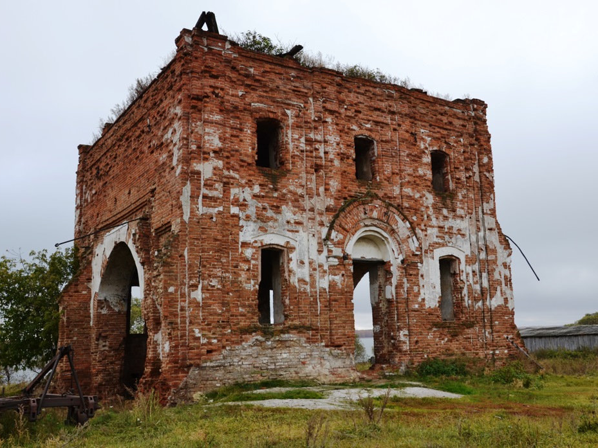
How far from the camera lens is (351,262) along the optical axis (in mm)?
13312

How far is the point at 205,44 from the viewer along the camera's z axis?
40.4ft

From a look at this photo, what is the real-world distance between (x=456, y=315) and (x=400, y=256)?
2438 mm

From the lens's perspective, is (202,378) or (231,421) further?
(202,378)

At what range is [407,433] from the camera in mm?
7277

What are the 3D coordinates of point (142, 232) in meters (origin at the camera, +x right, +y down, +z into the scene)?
(-3.49, 0.20, 12.89)

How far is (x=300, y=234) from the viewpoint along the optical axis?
41.8 ft

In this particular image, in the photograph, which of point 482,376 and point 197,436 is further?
point 482,376

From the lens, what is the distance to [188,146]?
11.8 meters

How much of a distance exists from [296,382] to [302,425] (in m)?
4.11

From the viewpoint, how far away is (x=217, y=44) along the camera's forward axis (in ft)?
40.9

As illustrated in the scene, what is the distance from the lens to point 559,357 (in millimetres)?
20354

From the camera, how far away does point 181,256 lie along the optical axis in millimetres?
11353

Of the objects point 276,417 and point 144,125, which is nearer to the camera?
point 276,417

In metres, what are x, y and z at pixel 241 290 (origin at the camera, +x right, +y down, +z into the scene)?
(-1.18, 1.35, 11.76)

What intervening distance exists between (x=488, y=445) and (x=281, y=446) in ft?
7.91

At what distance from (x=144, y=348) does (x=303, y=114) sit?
818 centimetres

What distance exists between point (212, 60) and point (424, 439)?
885 cm

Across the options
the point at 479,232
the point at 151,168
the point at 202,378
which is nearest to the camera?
the point at 202,378

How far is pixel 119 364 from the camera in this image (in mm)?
15245

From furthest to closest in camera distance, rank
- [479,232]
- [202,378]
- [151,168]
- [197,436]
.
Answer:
1. [479,232]
2. [151,168]
3. [202,378]
4. [197,436]

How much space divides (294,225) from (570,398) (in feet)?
21.0

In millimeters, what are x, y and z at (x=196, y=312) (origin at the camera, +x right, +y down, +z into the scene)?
(-1976, 1715, 11150)
